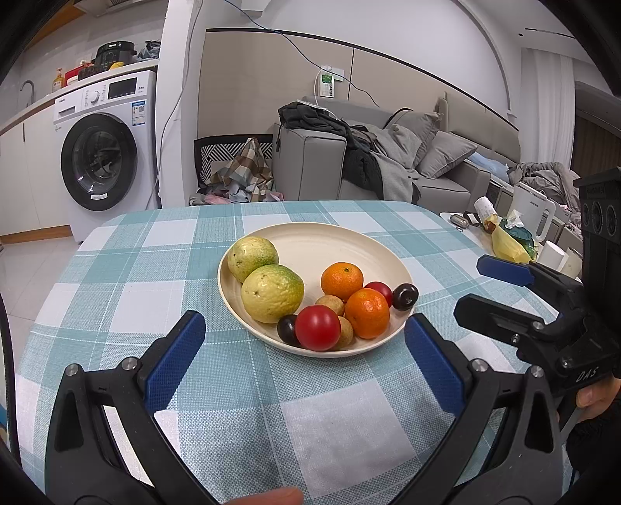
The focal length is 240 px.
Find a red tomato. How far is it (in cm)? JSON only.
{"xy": [318, 325], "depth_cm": 14.7}
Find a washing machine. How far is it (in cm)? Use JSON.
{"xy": [115, 158], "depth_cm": 88.8}
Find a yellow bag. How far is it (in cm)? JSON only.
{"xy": [507, 248], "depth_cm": 46.5}
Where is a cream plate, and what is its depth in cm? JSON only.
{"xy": [307, 248], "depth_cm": 29.8}
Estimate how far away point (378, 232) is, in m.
0.376
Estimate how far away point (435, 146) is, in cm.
123.9
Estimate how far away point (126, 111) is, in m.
0.687
